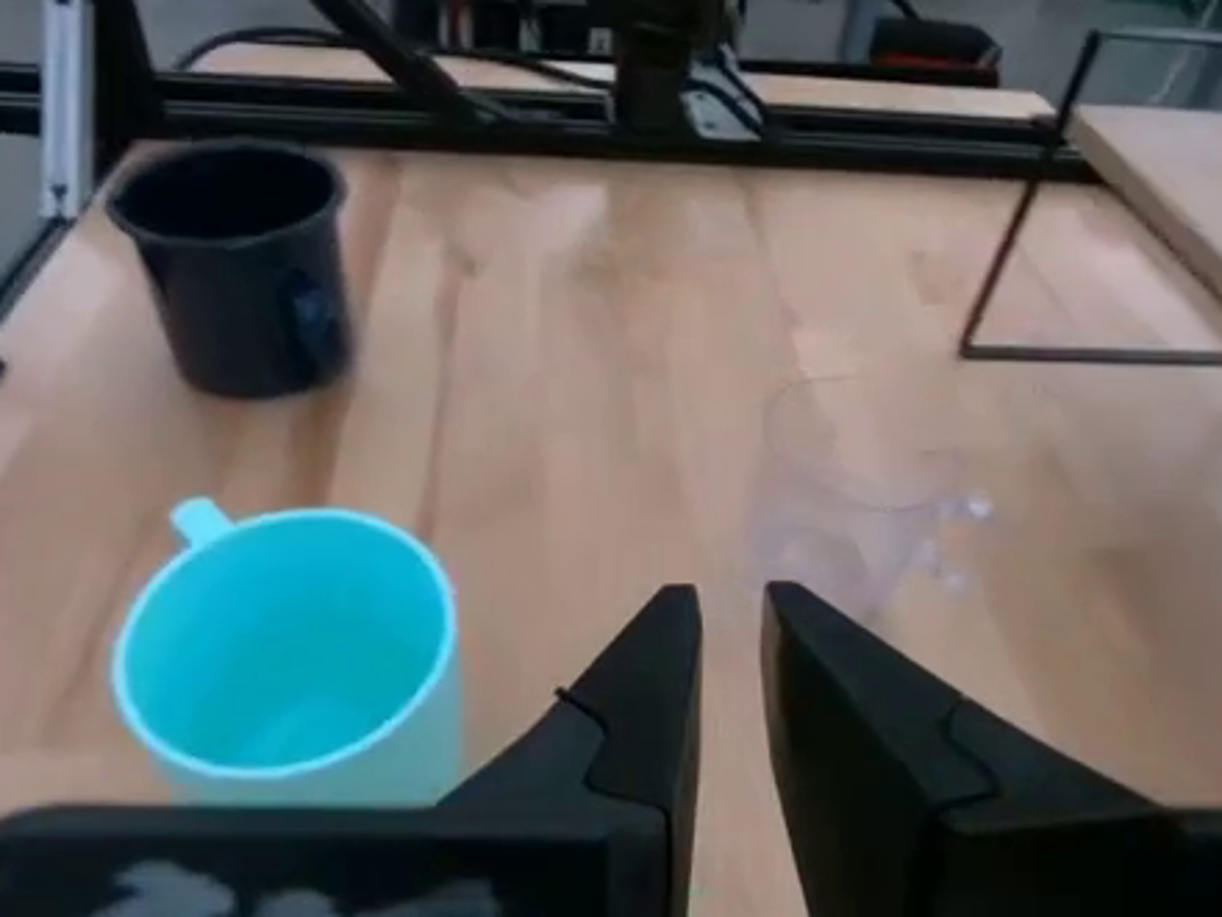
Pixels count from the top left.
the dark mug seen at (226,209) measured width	8 centimetres.
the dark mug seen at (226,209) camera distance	44 centimetres.
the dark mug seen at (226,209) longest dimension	12 centimetres.
